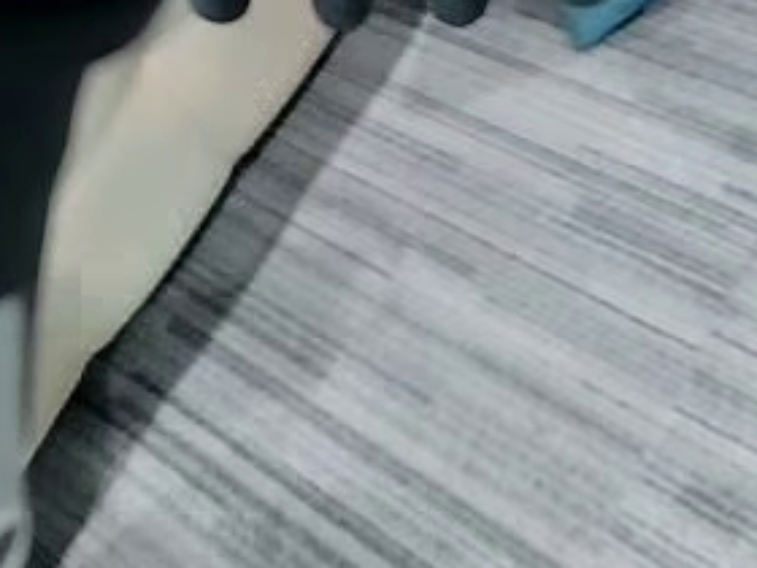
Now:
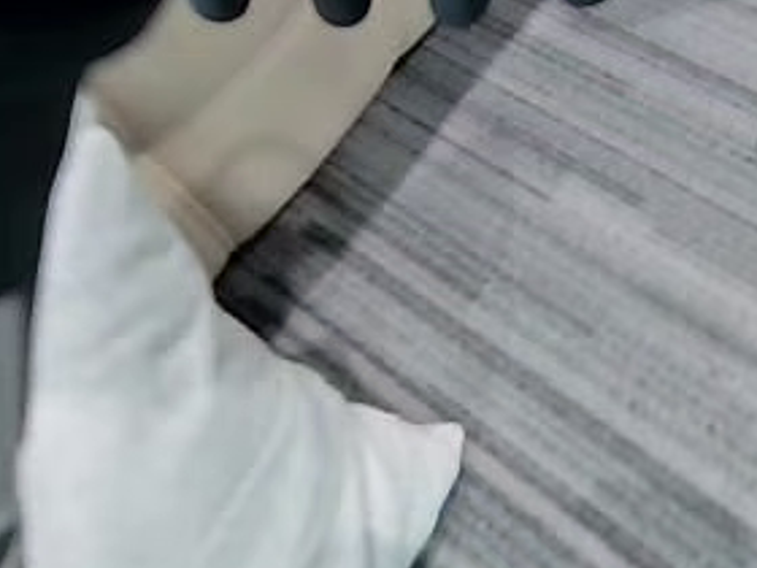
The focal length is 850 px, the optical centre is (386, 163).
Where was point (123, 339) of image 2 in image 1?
out of view
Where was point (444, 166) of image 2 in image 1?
[295, 252]
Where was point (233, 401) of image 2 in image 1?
hidden
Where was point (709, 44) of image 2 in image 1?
[532, 115]
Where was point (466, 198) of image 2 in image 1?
[318, 280]
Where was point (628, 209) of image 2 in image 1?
[462, 279]
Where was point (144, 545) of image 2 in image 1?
out of view
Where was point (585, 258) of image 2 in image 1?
[424, 329]
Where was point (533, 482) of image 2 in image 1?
[380, 550]
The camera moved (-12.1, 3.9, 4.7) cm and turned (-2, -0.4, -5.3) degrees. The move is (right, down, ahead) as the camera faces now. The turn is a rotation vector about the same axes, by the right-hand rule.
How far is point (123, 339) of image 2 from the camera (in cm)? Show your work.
Same point in image 1: out of view, so can't triangulate
Depth by eye: about 33.2 cm
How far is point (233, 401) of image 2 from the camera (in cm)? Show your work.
Same point in image 1: hidden, so can't triangulate
Depth by eye: about 36.9 cm
